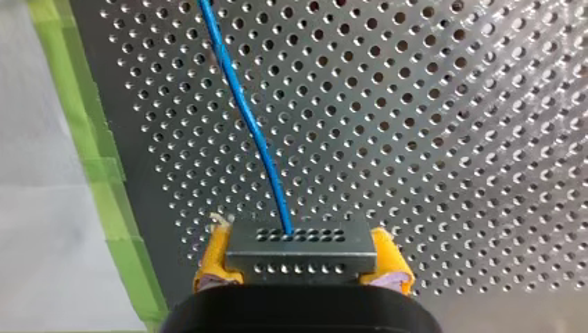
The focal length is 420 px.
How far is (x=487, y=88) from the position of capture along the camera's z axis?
1.037 ft

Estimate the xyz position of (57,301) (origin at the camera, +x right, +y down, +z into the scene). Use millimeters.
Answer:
(-286, 148, 503)

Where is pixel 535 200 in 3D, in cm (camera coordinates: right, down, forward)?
(19.7, 1.8, 34.3)

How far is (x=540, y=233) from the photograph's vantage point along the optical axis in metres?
0.354

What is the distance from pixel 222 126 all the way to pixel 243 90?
0.135ft

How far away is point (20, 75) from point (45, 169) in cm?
9.5

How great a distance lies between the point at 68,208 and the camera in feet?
1.438

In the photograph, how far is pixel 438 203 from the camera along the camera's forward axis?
0.359 m

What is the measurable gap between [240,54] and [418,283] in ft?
0.862

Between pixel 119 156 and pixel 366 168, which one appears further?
pixel 119 156

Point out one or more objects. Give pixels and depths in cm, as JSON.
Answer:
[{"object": "grey connector", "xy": [300, 244], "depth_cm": 11.3}]

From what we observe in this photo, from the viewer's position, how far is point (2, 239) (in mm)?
484

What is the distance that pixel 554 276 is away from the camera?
1.210 ft

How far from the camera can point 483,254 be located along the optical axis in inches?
14.73

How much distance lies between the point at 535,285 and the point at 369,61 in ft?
0.819

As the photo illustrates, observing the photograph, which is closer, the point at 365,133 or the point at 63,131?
the point at 365,133

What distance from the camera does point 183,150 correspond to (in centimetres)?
38.3

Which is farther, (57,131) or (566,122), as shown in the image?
(57,131)
